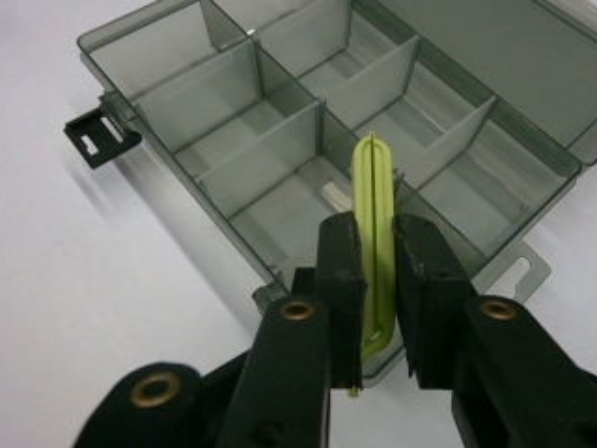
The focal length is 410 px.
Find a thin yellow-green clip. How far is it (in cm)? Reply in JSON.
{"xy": [372, 178], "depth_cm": 9.0}
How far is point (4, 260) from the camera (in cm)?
18.1
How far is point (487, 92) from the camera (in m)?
0.185
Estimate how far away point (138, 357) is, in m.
0.168
